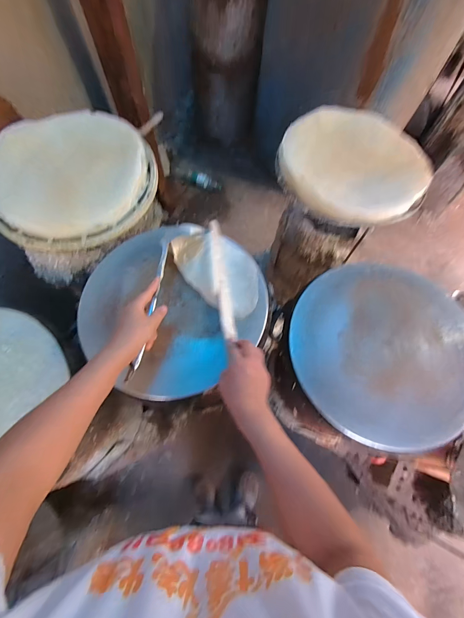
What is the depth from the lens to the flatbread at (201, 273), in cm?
58.1
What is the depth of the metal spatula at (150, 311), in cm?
49.2
